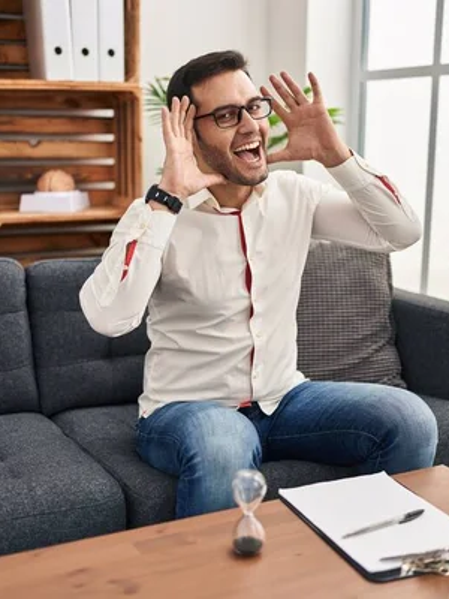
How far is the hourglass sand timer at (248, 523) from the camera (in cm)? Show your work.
Endpoints: (249, 469), (249, 557)
Physical span: about 12.7 cm
Span in pixels = 557 - 469 = 88 px
Focal length: about 870 px
Distance from the camera = focal length * physical span / span in pixels = 870 * 12.7 / 88 = 125.6 cm
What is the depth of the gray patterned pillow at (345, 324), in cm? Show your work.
Endpoints: (352, 248), (352, 382)
Physical span: about 36.2 cm
Span in pixels = 382 - 248 = 134 px
Distance from the camera = focal length * physical span / span in pixels = 870 * 36.2 / 134 = 235.0 cm
